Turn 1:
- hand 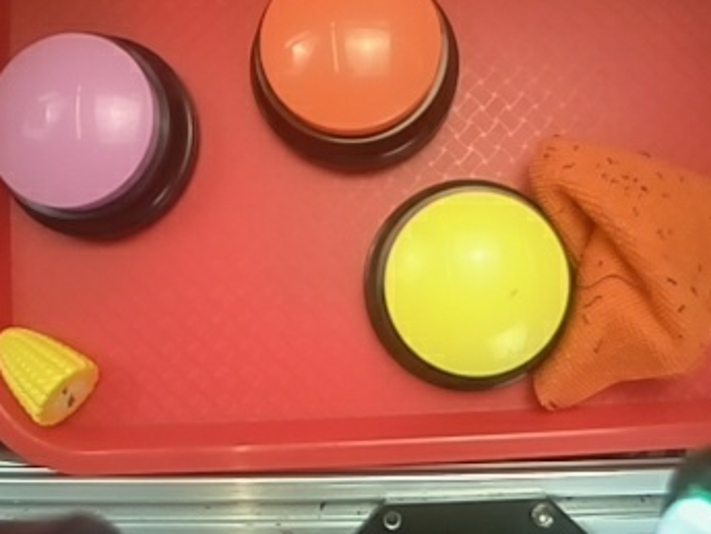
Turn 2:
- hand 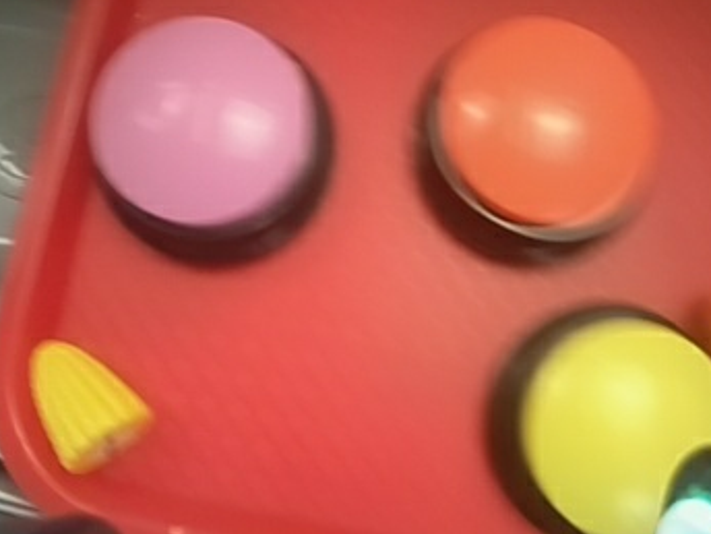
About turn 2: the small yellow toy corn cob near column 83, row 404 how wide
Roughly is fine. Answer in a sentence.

It measures about 3 cm.

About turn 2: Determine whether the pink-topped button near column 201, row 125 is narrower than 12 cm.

Yes

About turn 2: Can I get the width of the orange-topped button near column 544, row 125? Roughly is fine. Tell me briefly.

Something like 8 cm.

